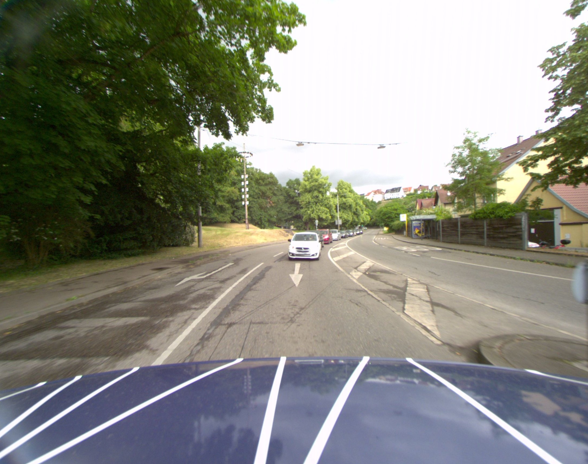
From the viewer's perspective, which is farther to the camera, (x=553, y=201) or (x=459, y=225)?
(x=553, y=201)

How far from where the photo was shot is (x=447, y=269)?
10.4 m

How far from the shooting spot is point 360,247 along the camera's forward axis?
2245 cm

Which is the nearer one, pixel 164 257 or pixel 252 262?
pixel 252 262

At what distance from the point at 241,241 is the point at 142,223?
1302 centimetres

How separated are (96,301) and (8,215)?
8734mm

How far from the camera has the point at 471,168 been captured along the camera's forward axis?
18172 mm

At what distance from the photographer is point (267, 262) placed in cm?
1293

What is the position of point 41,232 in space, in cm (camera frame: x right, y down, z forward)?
(-937, 3, 866)

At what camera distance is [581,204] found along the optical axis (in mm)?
22098

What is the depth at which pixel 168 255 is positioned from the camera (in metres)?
15.0

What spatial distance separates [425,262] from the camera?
12201 mm

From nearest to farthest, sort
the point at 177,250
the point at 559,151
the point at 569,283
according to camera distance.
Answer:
the point at 569,283, the point at 559,151, the point at 177,250

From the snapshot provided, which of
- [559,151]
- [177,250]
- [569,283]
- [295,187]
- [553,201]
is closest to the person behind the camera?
[569,283]

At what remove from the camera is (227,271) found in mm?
10276

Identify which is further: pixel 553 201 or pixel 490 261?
pixel 553 201

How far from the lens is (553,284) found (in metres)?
7.32

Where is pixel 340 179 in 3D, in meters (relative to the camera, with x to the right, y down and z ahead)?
(12.97, -14.58, 69.55)

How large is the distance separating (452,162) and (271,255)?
14.9m

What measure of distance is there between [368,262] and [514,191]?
2833 centimetres

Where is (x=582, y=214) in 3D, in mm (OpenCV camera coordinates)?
(23571, -1432, 21189)

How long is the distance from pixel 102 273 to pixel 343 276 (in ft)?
30.5

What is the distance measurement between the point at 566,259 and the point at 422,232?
15526 mm
